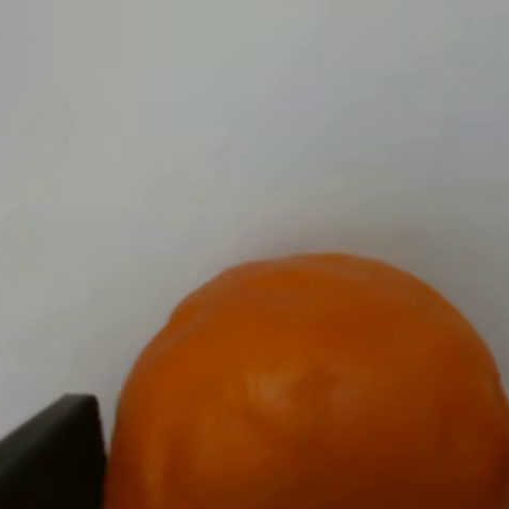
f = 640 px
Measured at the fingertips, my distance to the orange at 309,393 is 4.0 centimeters.
